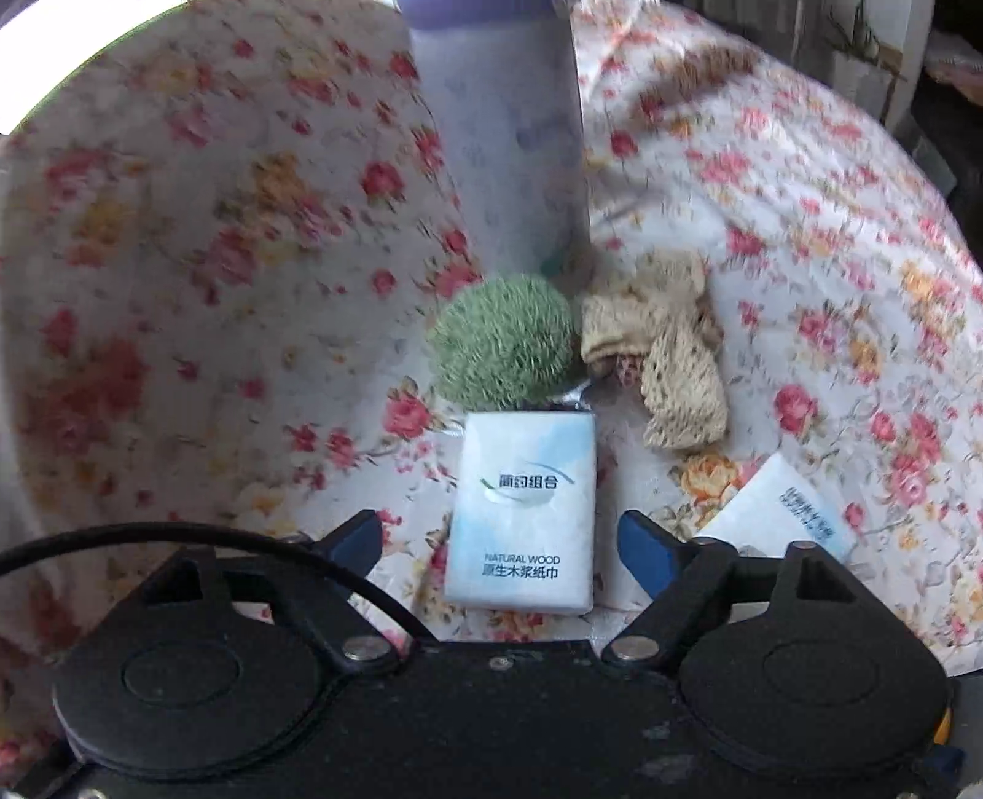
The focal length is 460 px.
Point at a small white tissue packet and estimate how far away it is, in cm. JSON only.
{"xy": [523, 506], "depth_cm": 15.1}
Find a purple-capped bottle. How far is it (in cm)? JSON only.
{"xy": [496, 65], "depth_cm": 12.2}
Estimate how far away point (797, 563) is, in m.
0.074
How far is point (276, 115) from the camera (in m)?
0.169
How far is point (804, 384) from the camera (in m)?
0.182
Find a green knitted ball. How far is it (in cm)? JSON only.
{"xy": [503, 339], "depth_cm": 16.5}
